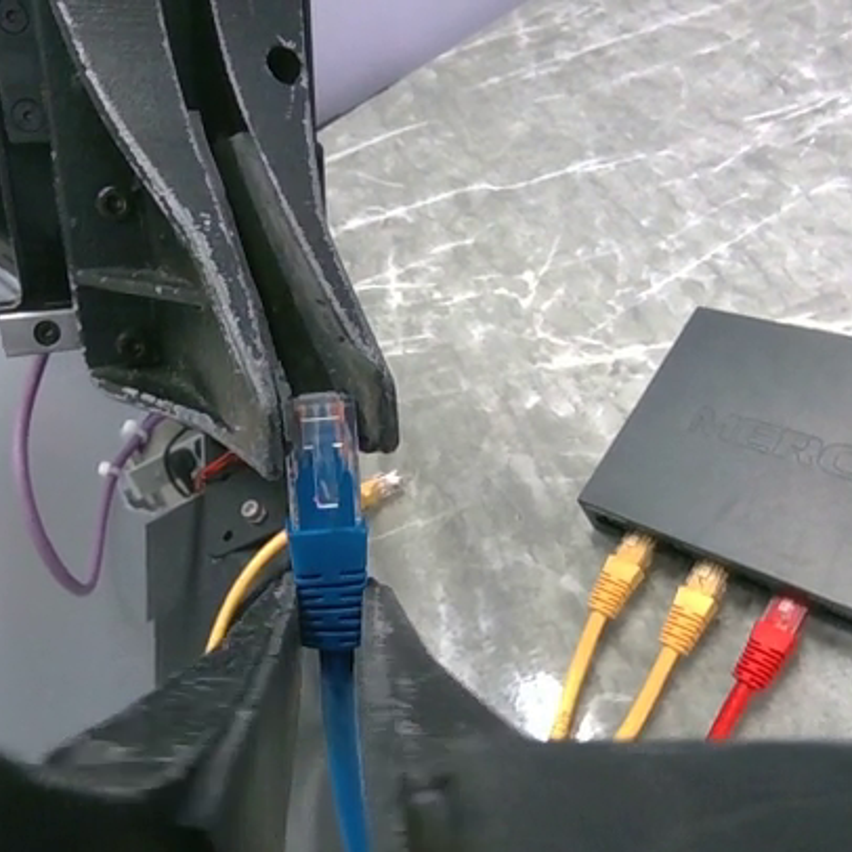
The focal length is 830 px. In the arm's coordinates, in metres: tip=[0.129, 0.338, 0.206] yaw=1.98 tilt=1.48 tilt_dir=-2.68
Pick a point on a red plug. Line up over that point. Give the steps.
Red plug: at (771, 645)
Spot straight below the gripper: (619, 821)
Offset right in the picture ≈ 0.063 m
Offset up in the picture ≈ 0.046 m
Picture right, in the arm's axes = (cos(yaw), sin(yaw)) = (cos(1.98), sin(1.98)) = (-0.398, 0.917)
Picture up, in the arm's axes = (-sin(yaw), cos(yaw)) = (-0.917, -0.398)
Move = offset right × picture right + offset up × picture up = 0.063 × (-0.398, 0.917) + 0.046 × (-0.917, -0.398) = (-0.067, 0.039) m
Target = tip + move = (0.129, 0.338) + (-0.067, 0.039) = (0.062, 0.377) m
Distance to move = √((-0.067)² + 0.039²) = 0.078 m
Already lined up (within 0.02 m)? 0.078 ≥ 0.02, so no
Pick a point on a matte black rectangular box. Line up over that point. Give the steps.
Matte black rectangular box: at (827, 462)
Spot straight below the gripper: (619, 821)
Offset right in the picture ≈ 0.098 m
Offset up in the picture ≈ 0.103 m
Picture right, in the arm's axes = (cos(yaw), sin(yaw)) = (cos(1.98), sin(1.98)) = (-0.398, 0.917)
Picture up, in the arm's axes = (-sin(yaw), cos(yaw)) = (-0.917, -0.398)
Move = offset right × picture right + offset up × picture up = 0.098 × (-0.398, 0.917) + 0.103 × (-0.917, -0.398) = (-0.133, 0.049) m
Target = tip + move = (0.129, 0.338) + (-0.133, 0.049) = (-0.004, 0.387) m
Distance to move = √((-0.133)² + 0.049²) = 0.142 m
Already lined up (within 0.02 m)? 0.142 ≥ 0.02, so no
